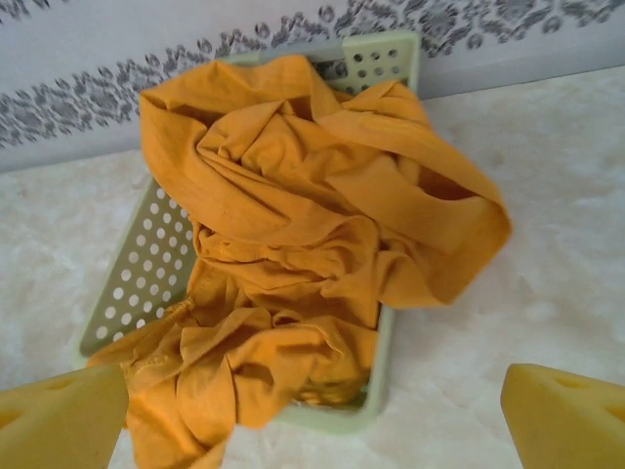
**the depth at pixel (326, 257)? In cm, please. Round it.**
26

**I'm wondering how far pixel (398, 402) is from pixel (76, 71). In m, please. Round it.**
0.44

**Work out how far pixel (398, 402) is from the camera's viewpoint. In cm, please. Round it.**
26

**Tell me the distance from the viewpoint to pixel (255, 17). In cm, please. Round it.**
33

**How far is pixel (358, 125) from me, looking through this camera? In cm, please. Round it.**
26

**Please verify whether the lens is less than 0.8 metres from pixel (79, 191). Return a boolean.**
true

